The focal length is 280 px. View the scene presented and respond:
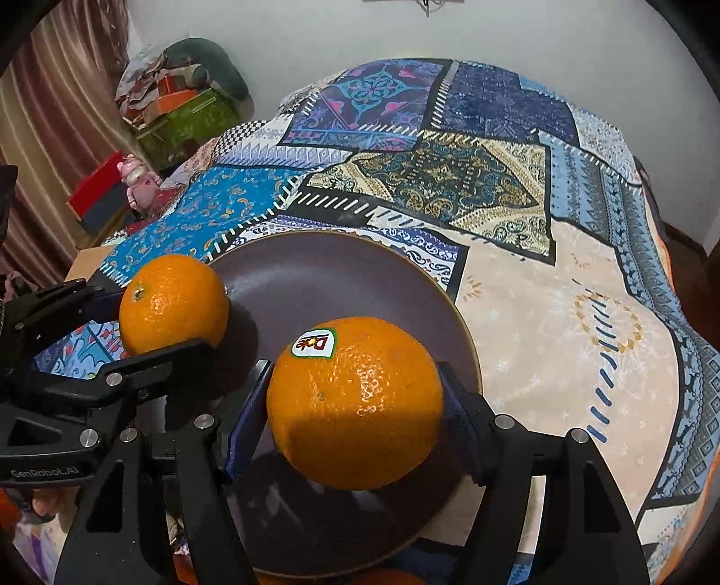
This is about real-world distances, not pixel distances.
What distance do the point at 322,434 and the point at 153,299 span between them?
0.09 meters

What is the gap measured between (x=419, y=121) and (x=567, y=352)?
1.089ft

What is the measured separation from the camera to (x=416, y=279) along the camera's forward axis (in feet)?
0.50

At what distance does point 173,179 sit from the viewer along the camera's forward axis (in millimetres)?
796

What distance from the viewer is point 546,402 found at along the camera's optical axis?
109 millimetres

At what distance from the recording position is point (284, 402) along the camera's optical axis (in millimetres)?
85

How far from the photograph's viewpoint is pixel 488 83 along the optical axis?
12.22 inches

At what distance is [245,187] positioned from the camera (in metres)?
0.28

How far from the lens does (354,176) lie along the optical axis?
27.5 centimetres

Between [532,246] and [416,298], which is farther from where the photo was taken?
[532,246]

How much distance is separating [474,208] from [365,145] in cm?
18.2

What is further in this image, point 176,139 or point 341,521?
point 176,139

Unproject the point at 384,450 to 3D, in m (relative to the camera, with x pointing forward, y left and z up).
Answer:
(0.076, -0.010, -0.046)

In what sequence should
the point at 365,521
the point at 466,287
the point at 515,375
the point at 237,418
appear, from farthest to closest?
the point at 466,287 > the point at 515,375 > the point at 365,521 > the point at 237,418

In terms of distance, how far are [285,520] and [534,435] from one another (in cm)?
11.5

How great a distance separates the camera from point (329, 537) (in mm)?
92

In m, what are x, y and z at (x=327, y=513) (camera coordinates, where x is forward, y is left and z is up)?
(0.101, 0.011, -0.100)

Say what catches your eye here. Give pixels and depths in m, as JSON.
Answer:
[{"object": "stickered orange", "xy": [355, 407], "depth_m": 0.078}]
